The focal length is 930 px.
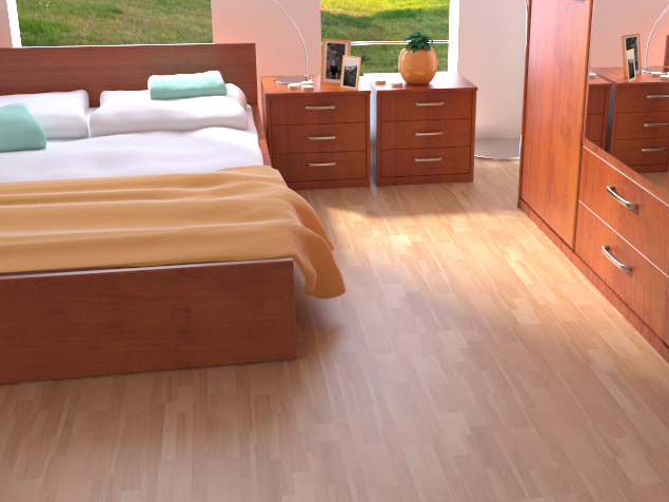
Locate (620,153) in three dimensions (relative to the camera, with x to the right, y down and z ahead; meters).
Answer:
(0.86, -0.29, 2.75)

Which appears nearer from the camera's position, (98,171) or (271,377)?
(271,377)

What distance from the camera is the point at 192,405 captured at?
2406 mm

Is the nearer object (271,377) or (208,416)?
(208,416)

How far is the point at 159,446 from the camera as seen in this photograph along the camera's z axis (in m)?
2.24

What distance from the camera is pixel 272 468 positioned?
2.14 metres

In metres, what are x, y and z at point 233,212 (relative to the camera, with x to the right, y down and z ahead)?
(-0.29, -0.11, 2.76)

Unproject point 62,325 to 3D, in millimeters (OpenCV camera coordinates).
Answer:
(-698, 190, 2491)

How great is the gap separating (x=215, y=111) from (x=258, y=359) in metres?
1.48

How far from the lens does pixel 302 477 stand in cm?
211

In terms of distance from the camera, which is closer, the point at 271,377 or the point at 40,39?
the point at 271,377

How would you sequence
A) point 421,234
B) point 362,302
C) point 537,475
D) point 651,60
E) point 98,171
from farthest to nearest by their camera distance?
1. point 421,234
2. point 98,171
3. point 362,302
4. point 651,60
5. point 537,475

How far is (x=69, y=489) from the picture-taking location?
209cm

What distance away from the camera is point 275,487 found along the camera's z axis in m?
2.07

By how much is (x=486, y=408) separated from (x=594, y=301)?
77cm

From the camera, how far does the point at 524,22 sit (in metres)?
4.59

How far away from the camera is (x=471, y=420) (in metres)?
2.30

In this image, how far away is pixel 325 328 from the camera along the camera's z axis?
2.79m

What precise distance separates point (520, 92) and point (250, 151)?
185cm

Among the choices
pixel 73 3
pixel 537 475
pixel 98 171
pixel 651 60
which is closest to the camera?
pixel 537 475

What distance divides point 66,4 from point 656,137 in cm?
478

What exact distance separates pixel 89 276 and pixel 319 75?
2.03 meters

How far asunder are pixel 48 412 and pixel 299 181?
1.86m
